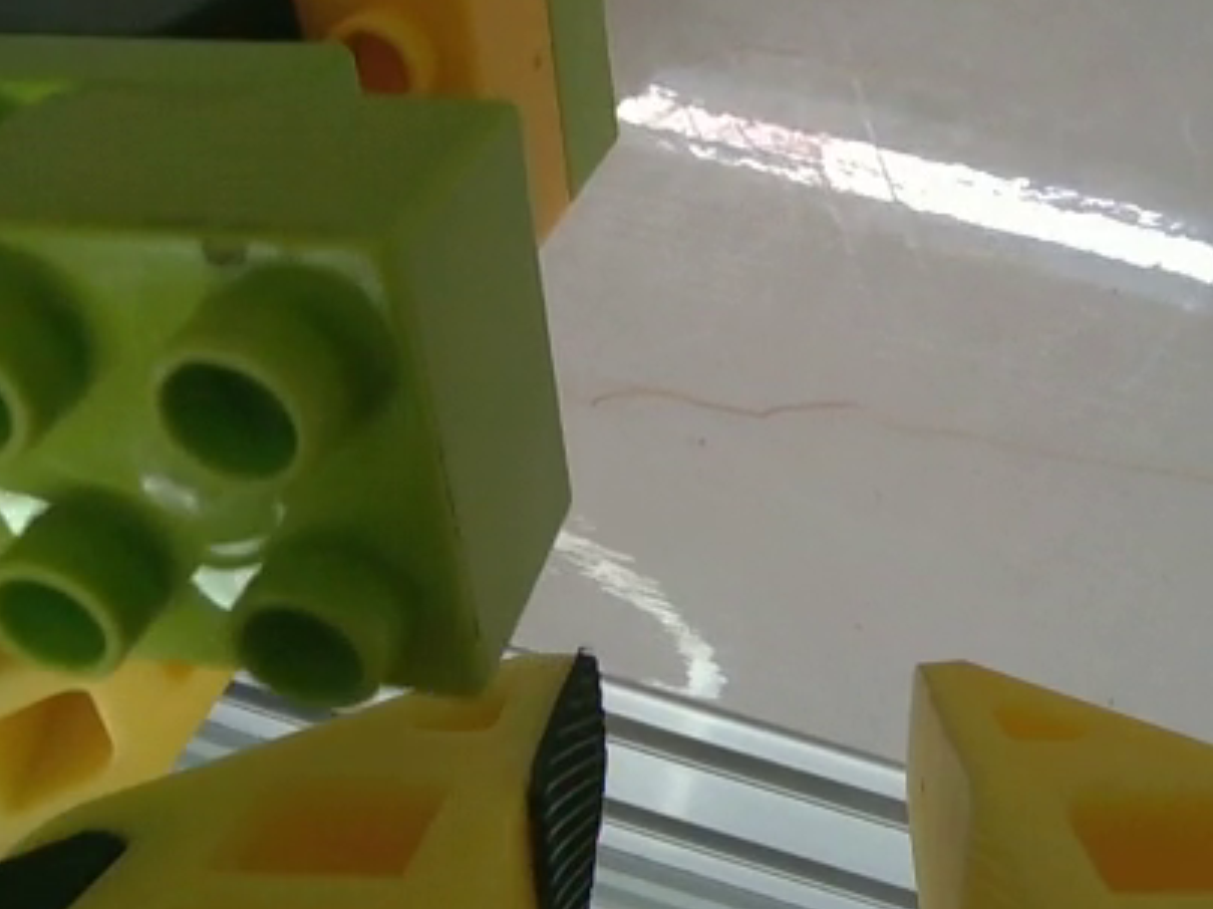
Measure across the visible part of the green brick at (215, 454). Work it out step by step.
Real size ≈ 3.5 cm
Edge pixels: (182, 95), (235, 661)
Size in the image = √((235 - 182)² + (661 - 95)²) = 568 px
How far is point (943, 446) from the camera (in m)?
0.206
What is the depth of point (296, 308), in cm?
6.1
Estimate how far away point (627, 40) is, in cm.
18.0
